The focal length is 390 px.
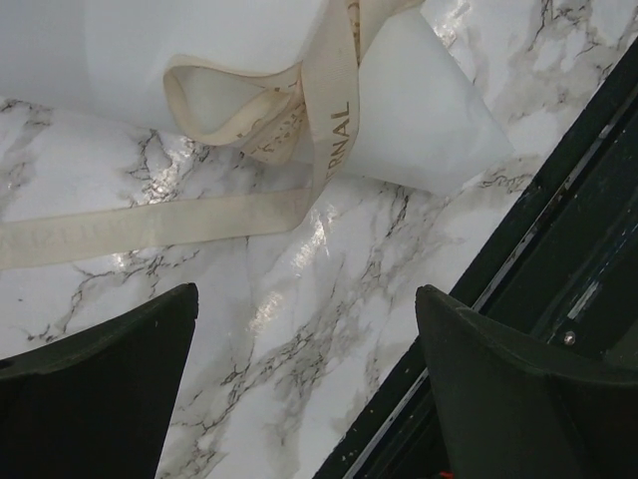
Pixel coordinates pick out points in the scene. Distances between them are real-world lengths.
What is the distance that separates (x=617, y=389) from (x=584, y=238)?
0.298 meters

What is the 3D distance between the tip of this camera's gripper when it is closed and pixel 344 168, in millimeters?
94

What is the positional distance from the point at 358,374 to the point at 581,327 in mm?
188

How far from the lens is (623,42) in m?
0.263

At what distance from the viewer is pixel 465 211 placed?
0.270 meters

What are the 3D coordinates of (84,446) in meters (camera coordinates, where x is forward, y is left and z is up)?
(0.080, 0.049, -0.042)

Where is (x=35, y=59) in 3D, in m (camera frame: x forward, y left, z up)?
(0.159, 0.118, 0.076)

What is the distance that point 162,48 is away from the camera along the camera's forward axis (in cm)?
16.2

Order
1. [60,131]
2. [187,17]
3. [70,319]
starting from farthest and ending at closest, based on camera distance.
[70,319] → [60,131] → [187,17]

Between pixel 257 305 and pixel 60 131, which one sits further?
pixel 257 305

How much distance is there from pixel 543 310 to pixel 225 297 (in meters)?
0.243

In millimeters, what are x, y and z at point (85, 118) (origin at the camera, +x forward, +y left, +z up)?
(210, 128, 68)

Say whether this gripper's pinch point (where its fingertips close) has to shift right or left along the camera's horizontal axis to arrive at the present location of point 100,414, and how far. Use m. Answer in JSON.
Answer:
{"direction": "left", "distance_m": 0.043}

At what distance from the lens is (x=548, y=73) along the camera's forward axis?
0.257 meters

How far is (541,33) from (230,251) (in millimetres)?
244

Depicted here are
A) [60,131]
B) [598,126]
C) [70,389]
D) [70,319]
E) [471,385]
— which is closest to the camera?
[70,389]

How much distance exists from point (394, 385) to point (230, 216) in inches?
6.91

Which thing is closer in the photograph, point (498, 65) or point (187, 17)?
point (187, 17)

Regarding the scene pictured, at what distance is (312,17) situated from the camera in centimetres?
17.5

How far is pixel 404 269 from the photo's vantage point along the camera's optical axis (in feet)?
0.892

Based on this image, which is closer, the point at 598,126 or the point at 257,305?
the point at 257,305

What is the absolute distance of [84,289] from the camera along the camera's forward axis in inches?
9.11

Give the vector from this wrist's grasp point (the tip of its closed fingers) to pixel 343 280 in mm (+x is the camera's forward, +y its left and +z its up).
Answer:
(115, -21, -6)

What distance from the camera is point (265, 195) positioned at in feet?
0.785

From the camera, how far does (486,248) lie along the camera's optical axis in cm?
28.3

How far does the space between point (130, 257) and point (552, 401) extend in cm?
22.9

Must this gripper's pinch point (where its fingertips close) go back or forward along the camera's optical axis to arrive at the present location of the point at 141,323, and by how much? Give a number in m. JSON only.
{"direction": "back", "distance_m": 0.045}
